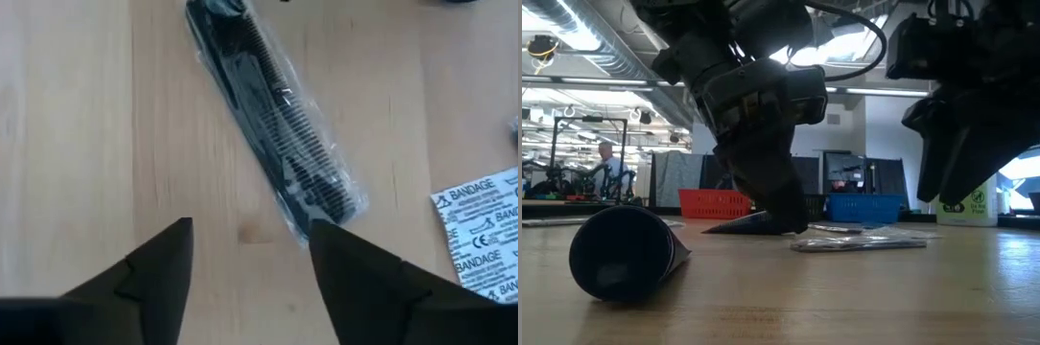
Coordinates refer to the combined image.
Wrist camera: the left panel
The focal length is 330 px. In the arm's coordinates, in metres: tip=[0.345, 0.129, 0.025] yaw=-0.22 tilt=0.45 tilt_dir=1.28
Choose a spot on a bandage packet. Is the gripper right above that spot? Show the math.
Bandage packet: at (497, 235)
Where the gripper would land: (244, 225)
Gap right in the picture ≈ 0.121 m
Gap up in the picture ≈ -0.004 m
Picture right, in the arm's axes = (cos(yaw), sin(yaw)) = (cos(-0.22), sin(-0.22)) = (0.976, -0.218)
Picture up, in the arm's axes = (-sin(yaw), cos(yaw)) = (0.218, 0.976)
Move = gap right × picture right + gap up × picture up = 0.121 × (0.976, -0.218) + (-0.004) × (0.218, 0.976) = (0.117, -0.030) m
Goal = tip + move = (0.345, 0.129) + (0.117, -0.030) = (0.462, 0.099) m
Length of the move = √(0.117² + (-0.030)²) = 0.121 m
Lined up (within 0.02 m)? 0.121 ≥ 0.02, so no
